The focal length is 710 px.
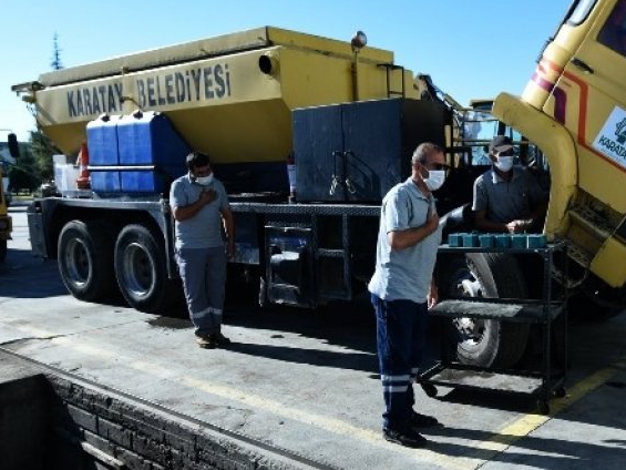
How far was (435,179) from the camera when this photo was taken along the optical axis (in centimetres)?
420

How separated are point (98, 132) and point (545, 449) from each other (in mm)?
6579

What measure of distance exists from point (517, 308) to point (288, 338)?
295 centimetres

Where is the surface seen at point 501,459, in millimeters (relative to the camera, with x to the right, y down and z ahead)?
(1051, 1254, 3791)

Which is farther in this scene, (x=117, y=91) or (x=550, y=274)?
(x=117, y=91)

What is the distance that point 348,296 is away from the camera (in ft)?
19.6

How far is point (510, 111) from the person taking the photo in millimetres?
4986

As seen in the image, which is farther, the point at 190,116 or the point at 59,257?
the point at 59,257

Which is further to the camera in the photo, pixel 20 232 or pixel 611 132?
pixel 20 232

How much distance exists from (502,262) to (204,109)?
3864 millimetres

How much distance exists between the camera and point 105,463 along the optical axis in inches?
214

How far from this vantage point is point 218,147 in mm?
8081

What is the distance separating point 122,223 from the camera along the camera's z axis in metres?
8.86

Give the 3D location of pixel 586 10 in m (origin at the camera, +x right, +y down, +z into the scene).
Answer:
(1.96, -1.61, 4.95)

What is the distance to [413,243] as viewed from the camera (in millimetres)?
4107

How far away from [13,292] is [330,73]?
6.09 m

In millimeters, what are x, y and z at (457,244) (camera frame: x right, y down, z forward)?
(988, 63, 4758)

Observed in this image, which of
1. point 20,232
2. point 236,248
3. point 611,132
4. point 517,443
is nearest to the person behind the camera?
point 517,443

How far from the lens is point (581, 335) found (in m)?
6.48

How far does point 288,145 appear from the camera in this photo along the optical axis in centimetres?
749

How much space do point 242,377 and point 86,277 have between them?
4221mm

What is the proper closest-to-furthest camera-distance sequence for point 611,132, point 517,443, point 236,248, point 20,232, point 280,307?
point 517,443 → point 611,132 → point 236,248 → point 280,307 → point 20,232

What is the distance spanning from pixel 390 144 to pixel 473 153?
4.15 feet
